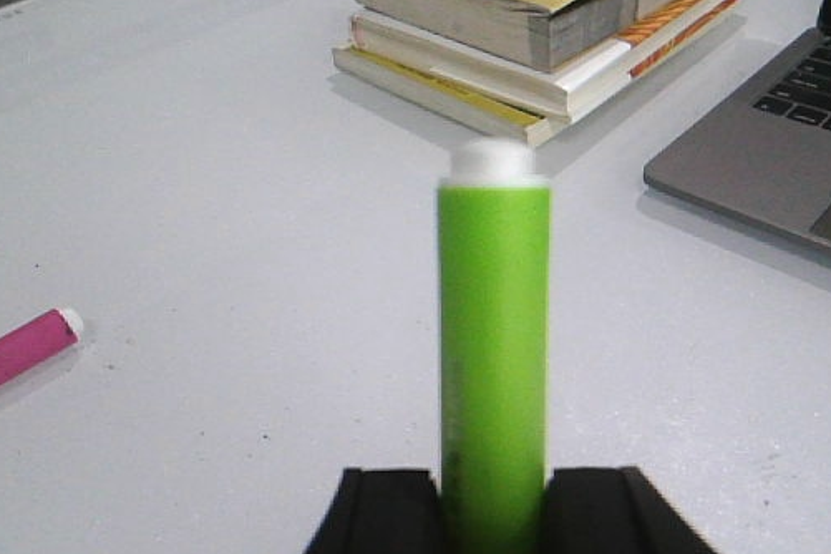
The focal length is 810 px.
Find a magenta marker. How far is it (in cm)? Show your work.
Pixel: (57, 329)
Edge pixels: (2, 338), (21, 373)
Size in the image = √((21 − 2)² + (373 − 338)²) = 40 px
Actual size ≈ 1.5 cm
Distance from the camera = focal length × actual size / size in the image = 810 × 1.5 / 40 = 30.4 cm
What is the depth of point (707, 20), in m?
0.502
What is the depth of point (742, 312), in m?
0.336
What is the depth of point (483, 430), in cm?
10.2
